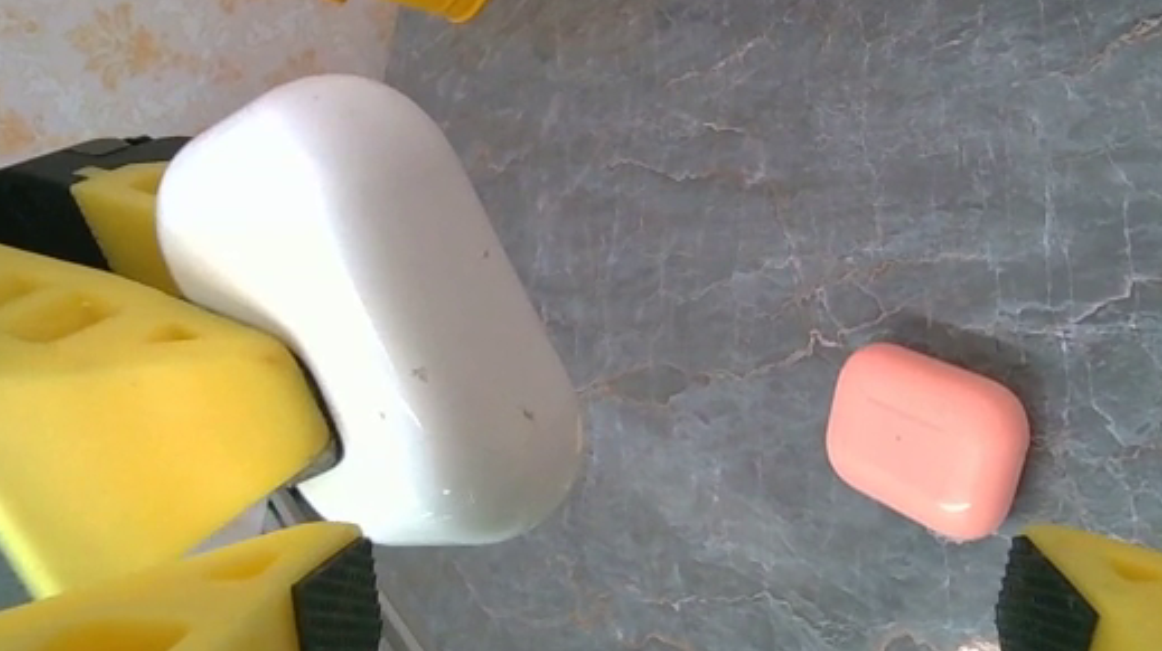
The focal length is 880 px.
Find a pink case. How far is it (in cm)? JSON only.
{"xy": [928, 435], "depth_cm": 23.8}
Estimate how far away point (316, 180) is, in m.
0.089
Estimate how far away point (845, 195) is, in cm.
29.6
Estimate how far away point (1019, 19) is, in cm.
25.4
